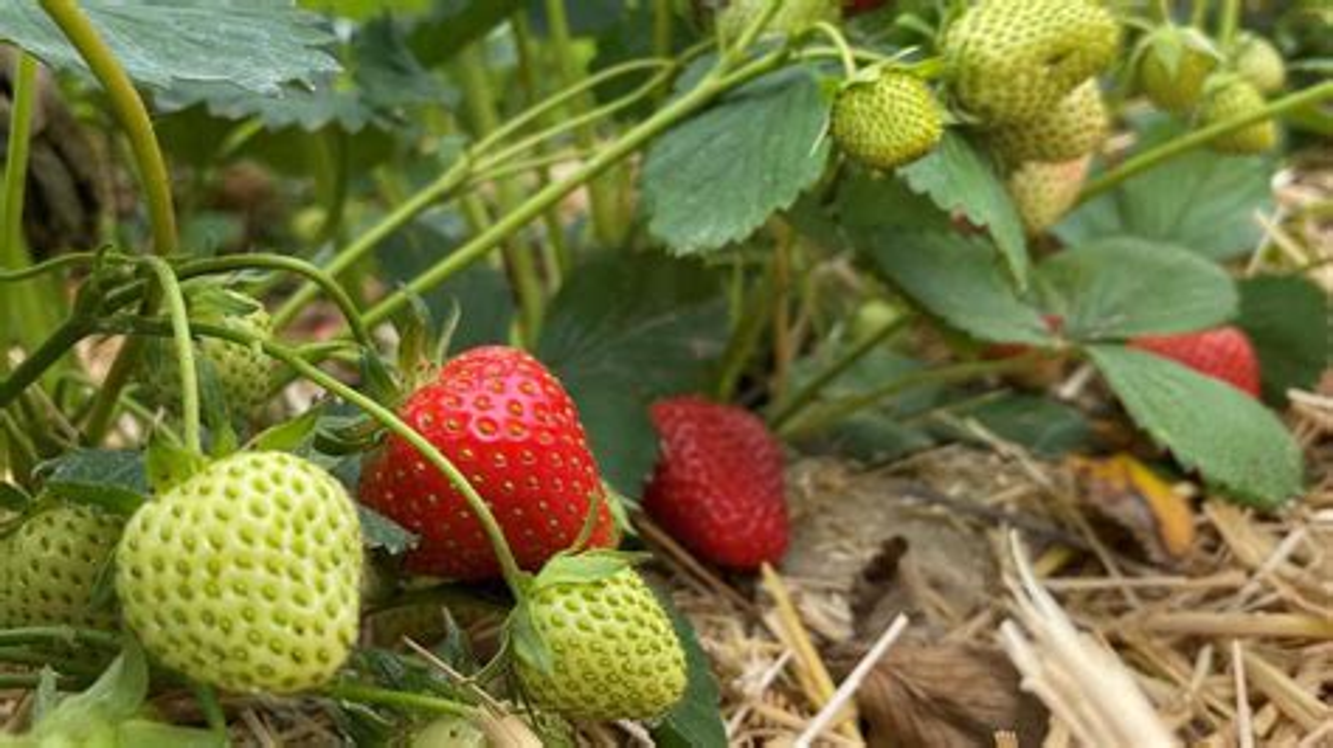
Do you think the green stem near 575,181 or the surface at 414,479 is closer to the camera?
That's the surface at 414,479.
What depth would a depth sensor at the camera report for the ripe red strawberry near 496,462?
Depth: 37.5cm.
The small green fruit near 246,575 or the strawberry leaf near 631,350: which one is farther away from the camera?
The strawberry leaf lies farther out.
From the viewpoint of this shot, is the surface at 417,628 under 100cm away? True or false?
true
Range to the surface at 310,46?
The depth is 38.6cm.
Work out how far the surface at 732,516 is from the camera's viewpoint.
Somewhere near 48.6cm.
